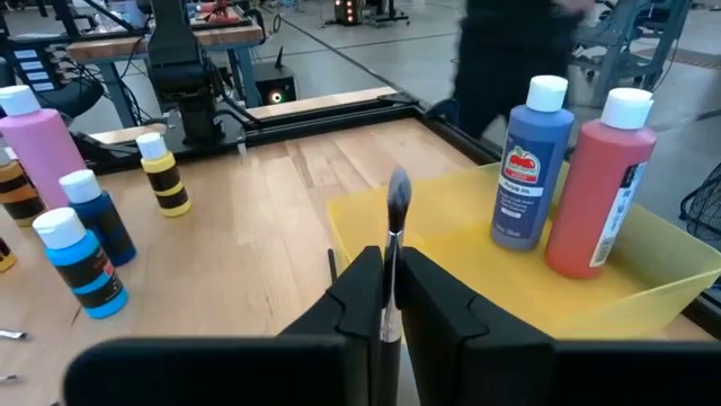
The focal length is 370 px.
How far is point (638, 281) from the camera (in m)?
0.318
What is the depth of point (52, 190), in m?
0.389
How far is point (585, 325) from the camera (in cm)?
23.1
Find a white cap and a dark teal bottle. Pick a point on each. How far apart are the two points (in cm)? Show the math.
White cap: at (626, 108), depth ~ 25.5 cm
Dark teal bottle: at (91, 202), depth ~ 33.8 cm
Offset in the image plane ~ 44.2 cm
Depth offset = 33.8 - 25.5 = 8.3 cm
Distance = sqrt(offset in the image plane**2 + depth offset**2) = sqrt(44.2**2 + 8.3**2) = 45.0 cm
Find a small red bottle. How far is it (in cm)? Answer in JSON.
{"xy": [616, 141], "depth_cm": 26.0}
